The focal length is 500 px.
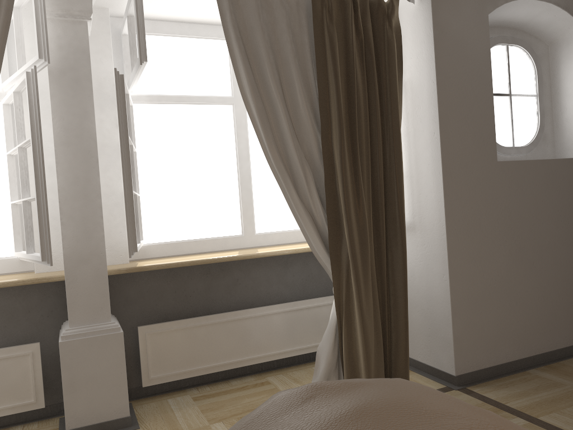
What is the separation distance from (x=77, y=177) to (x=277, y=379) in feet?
5.51

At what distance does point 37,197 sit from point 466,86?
2319 mm

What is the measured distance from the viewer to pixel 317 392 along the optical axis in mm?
514

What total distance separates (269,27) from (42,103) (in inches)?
52.7

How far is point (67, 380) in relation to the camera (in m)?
2.42

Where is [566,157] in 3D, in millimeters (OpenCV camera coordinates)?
(1902, -394, 3376)

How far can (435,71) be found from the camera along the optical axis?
8.98ft

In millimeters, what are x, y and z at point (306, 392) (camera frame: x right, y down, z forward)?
(21, 185, 519)

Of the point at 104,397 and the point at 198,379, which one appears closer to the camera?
the point at 104,397

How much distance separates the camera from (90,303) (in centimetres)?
252

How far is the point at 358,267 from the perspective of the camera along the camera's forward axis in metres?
2.53

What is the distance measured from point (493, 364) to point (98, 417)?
2.19 meters

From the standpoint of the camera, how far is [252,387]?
9.80 ft

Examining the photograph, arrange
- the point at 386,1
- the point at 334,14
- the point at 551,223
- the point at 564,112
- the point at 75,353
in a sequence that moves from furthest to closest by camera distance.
the point at 564,112
the point at 551,223
the point at 386,1
the point at 334,14
the point at 75,353

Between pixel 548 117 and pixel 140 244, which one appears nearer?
pixel 140 244

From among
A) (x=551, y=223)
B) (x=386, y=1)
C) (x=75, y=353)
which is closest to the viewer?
(x=75, y=353)

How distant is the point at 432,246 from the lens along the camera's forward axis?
9.40 feet

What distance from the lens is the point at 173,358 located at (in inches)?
115

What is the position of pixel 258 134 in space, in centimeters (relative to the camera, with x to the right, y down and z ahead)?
(-14, -41, 253)

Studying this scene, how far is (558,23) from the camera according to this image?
324 centimetres

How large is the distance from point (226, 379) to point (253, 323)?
0.39 meters

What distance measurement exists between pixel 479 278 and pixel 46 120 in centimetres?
260
